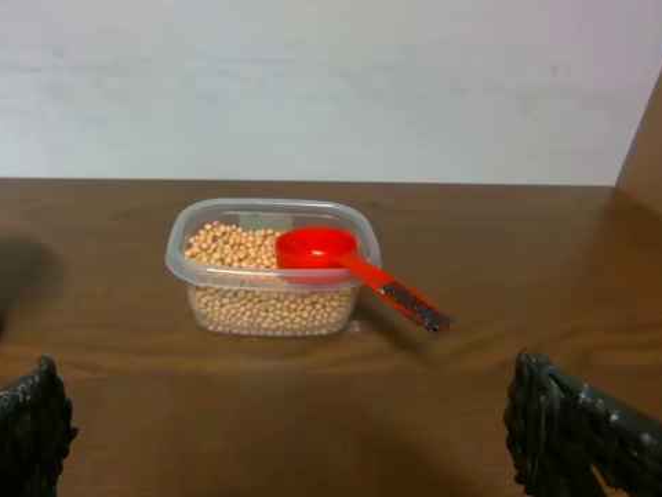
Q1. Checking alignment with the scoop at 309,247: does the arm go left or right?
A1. right

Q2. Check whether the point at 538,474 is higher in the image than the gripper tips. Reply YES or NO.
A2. NO

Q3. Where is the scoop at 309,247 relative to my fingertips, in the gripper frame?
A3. right 2.2 centimetres, down 8.2 centimetres and forward 26.1 centimetres

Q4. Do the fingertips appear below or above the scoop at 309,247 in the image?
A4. below

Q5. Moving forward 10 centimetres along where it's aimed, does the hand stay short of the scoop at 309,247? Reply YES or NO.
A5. YES

